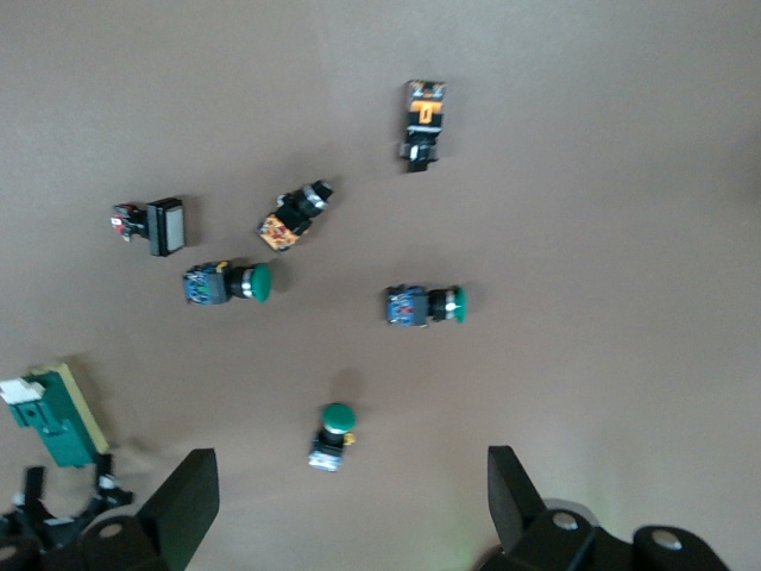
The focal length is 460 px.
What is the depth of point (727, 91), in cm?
41.0
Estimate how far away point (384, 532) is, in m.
0.616
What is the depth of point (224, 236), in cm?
45.6
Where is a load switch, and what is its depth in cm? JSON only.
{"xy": [54, 416], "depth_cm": 48.5}
